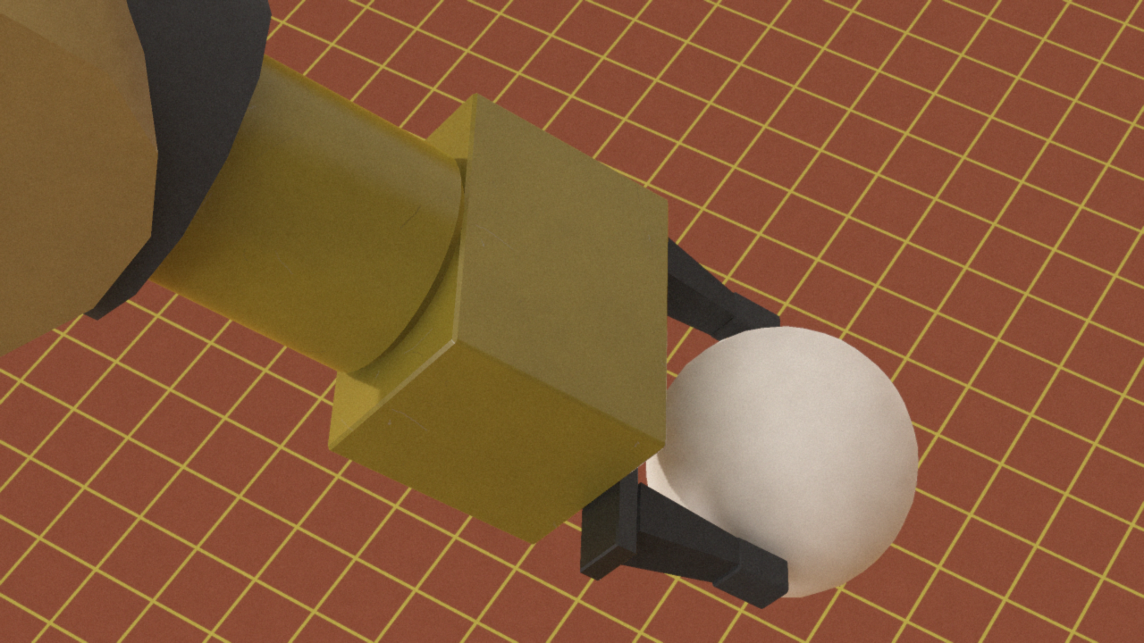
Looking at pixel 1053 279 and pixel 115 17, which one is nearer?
pixel 115 17

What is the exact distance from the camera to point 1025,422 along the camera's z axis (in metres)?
0.848

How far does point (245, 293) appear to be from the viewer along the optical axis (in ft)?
1.656

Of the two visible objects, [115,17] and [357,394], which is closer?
[115,17]

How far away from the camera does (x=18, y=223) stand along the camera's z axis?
458 millimetres

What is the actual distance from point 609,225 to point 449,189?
4.9 cm

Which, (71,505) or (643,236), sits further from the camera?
(71,505)

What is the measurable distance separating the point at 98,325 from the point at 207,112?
42.5cm

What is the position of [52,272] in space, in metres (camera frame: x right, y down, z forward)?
(-0.102, -0.010, 0.471)

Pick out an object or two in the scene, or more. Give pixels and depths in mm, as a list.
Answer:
- ball (791, 451): 555 mm

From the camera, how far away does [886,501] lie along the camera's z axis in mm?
565

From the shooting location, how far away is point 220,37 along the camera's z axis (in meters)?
0.478

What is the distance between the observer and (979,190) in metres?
0.915

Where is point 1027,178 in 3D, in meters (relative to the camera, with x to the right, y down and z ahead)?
(0.175, -0.055, 0.919)

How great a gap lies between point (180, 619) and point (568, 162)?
0.314m

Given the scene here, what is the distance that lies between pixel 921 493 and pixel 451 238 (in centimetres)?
35.8

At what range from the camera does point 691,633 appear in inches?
31.42

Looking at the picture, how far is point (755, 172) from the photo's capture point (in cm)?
92.3
